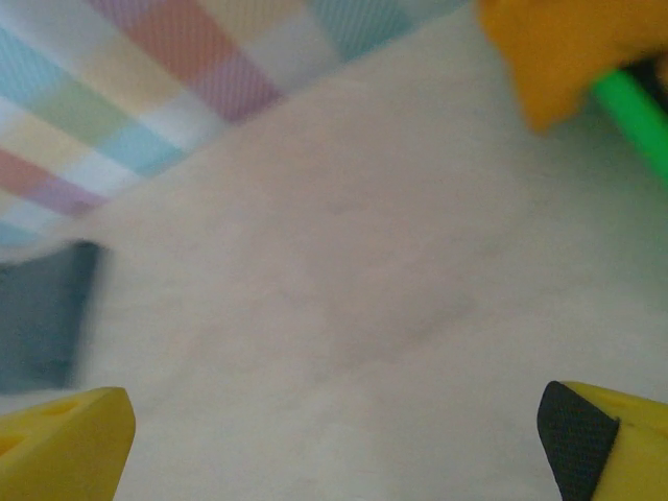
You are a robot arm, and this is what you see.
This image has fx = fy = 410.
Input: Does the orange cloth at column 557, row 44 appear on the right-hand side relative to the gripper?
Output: Yes
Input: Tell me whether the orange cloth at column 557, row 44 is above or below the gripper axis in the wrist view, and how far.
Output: Up 77 millimetres
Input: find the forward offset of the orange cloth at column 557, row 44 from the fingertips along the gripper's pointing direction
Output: 205 millimetres
